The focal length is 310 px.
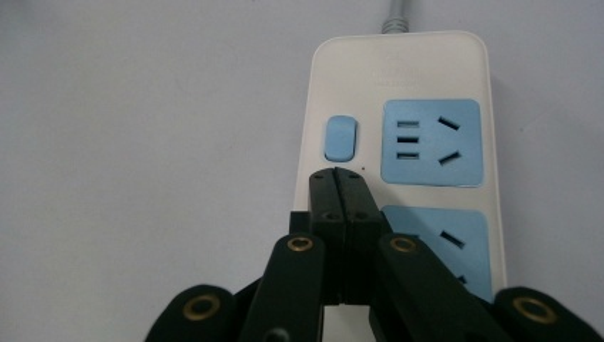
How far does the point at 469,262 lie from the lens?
0.097 meters

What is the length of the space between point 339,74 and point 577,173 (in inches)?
4.13

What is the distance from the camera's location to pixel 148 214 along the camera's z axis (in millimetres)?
160

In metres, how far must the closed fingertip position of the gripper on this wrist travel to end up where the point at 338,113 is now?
0.032

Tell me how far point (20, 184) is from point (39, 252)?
49 millimetres

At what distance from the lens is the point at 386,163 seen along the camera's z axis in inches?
4.40

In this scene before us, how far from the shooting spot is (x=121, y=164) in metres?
0.174

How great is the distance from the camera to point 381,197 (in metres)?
0.109

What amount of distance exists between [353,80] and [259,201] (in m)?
0.070

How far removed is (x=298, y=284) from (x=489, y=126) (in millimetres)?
92

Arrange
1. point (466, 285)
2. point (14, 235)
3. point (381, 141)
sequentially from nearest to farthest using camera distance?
point (466, 285) < point (381, 141) < point (14, 235)

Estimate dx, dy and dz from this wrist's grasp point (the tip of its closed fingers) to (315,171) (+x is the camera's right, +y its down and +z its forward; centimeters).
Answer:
(-0.4, -0.6, 0.1)

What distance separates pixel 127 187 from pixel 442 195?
0.513 ft

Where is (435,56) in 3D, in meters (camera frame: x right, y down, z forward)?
(0.053, -0.045, 0.122)

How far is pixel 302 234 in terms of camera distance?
0.239ft

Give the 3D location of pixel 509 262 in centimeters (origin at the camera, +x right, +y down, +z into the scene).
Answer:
(8.2, 3.6, 12.1)

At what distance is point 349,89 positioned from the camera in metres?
0.125

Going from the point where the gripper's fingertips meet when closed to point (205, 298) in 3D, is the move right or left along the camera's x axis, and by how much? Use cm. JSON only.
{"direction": "left", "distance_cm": 2.7}

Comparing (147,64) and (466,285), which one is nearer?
(466,285)

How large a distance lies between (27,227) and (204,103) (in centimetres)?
12.2

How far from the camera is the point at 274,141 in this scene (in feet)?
0.518

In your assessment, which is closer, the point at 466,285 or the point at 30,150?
the point at 466,285

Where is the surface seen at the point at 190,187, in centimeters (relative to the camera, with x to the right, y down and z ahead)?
(-5.7, 0.9, 16.0)

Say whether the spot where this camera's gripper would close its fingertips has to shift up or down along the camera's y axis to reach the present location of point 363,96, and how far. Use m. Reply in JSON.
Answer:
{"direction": "up", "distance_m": 0.036}

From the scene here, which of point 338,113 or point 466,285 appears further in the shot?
point 338,113

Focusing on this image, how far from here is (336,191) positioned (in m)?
0.085

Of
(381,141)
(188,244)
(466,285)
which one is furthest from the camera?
(188,244)
